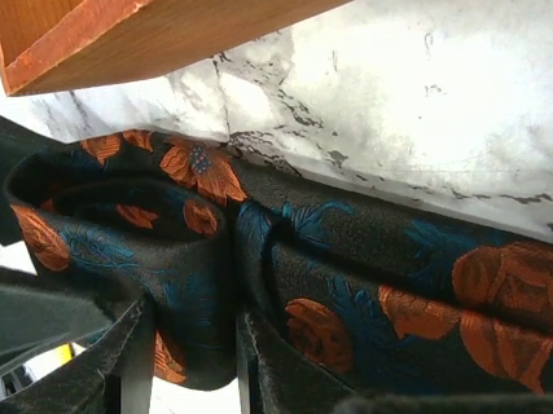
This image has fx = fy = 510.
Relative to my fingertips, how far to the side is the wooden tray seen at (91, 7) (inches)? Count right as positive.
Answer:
-0.6
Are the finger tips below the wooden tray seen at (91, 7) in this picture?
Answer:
yes
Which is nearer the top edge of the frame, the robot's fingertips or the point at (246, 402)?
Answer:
the robot's fingertips
